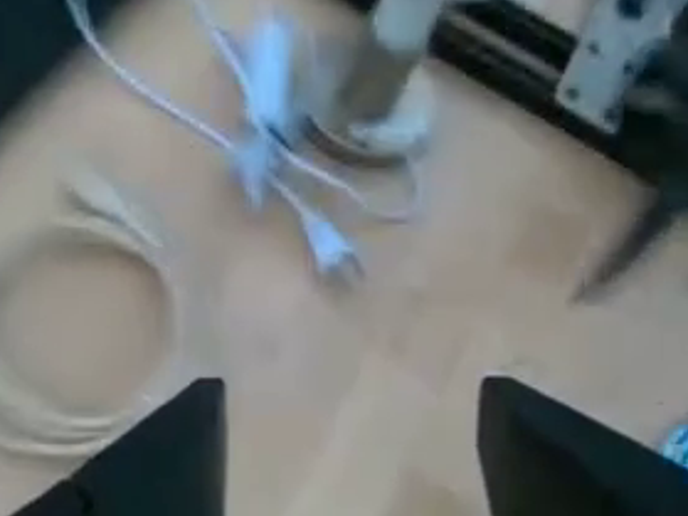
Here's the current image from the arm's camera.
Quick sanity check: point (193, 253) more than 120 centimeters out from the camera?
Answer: no
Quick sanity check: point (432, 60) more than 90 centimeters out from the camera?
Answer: no
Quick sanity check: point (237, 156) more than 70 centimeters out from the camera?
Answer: no
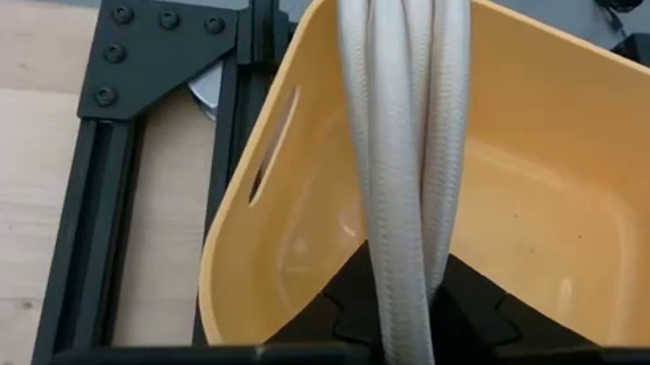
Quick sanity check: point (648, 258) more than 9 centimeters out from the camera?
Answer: yes
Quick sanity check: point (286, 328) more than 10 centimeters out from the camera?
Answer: no
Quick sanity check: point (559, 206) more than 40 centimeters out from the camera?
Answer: no
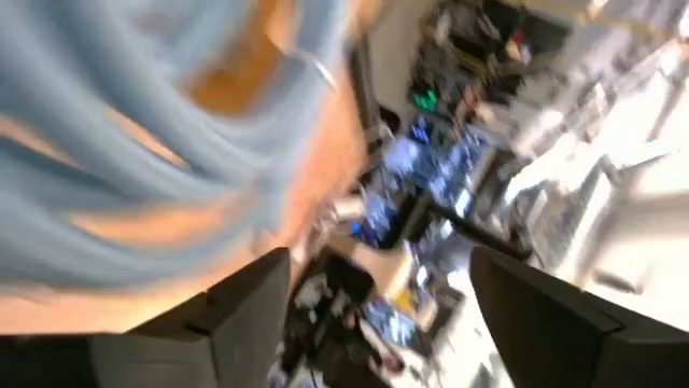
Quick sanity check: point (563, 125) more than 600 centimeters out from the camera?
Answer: no
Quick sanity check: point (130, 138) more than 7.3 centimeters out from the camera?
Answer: yes
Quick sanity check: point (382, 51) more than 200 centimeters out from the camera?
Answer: yes
